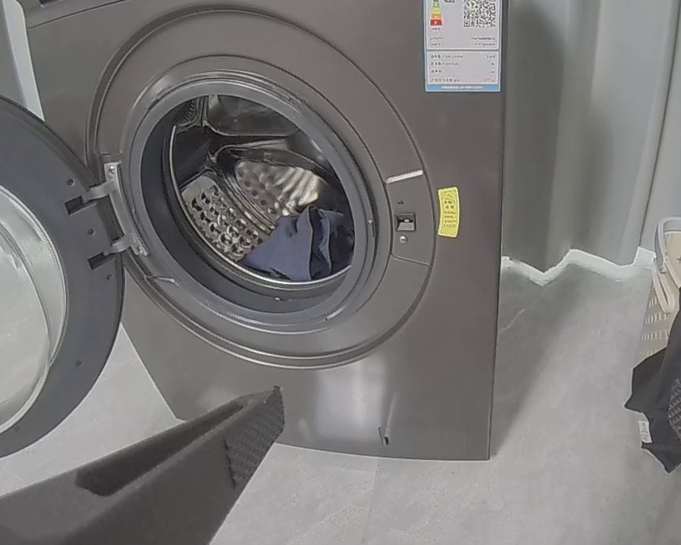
**How much larger is the depth of the surface at <624, 264> than that of the surface at <215, 253>? Reply in plain English.**
Approximately 12.4 in.

**From the camera, how far is the surface at <180, 232>? Reply in plain English.**
Roughly 24.1 in from the viewpoint.

**What distance separates the surface at <372, 220> from the camera? Reply in plain English.**
It's roughly 17.2 in from the lens.

**Under 6 in from the camera, the surface at <395, 70>? (Y/N)**
N

**Does the camera see the surface at <460, 283> from a shorter distance than the surface at <484, 149>? (Y/N)**
N

**Distance of the surface at <484, 149> relative to the surface at <372, 220>? Reply in plain English.**
5.6 in or so.

